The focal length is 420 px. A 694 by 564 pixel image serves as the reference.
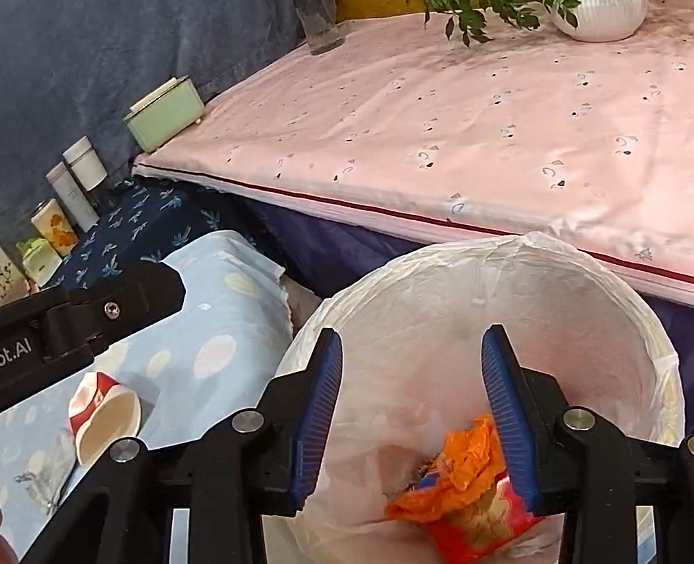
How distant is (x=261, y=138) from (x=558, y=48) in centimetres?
45.5

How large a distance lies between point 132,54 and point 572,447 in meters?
1.197

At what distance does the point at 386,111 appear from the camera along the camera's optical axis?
20.16 inches

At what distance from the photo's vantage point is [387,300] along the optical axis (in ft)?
1.085

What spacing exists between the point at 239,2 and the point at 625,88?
1.063 metres

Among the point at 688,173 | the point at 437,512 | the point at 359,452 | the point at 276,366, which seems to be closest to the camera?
the point at 688,173

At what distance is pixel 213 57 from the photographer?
3.398ft

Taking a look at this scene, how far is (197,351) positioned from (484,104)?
397 mm

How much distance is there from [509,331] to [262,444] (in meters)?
0.299

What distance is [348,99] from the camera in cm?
61.5

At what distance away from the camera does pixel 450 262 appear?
31.3 cm

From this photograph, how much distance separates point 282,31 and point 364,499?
1.245 meters

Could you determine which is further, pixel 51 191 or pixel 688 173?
pixel 51 191

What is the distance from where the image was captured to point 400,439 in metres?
0.375

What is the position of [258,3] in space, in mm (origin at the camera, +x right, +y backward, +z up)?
(-286, -1021, 785)

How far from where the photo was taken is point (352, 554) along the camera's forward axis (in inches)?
7.76

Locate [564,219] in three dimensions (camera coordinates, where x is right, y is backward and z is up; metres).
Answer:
(0.144, -0.255, 0.040)

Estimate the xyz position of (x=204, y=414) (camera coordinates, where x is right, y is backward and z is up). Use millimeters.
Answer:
(-117, -321, -108)

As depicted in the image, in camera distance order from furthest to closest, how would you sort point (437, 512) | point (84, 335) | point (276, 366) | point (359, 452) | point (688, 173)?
1. point (276, 366)
2. point (359, 452)
3. point (437, 512)
4. point (688, 173)
5. point (84, 335)

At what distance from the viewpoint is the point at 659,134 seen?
0.890ft

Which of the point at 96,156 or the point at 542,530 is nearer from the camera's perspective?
the point at 542,530

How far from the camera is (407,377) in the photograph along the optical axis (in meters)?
0.376

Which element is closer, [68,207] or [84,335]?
[84,335]
